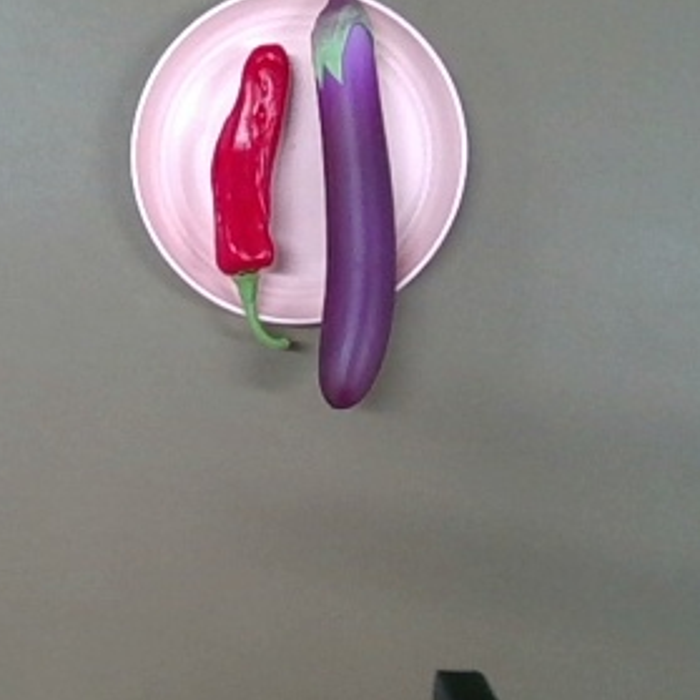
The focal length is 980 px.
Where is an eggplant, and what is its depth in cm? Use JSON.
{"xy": [360, 199], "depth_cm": 54.2}
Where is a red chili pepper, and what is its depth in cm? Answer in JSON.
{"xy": [247, 146], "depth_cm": 56.2}
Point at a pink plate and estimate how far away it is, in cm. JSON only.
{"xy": [191, 86], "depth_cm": 59.0}
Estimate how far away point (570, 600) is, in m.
0.63
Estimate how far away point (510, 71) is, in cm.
59.1
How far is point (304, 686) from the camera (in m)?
0.64
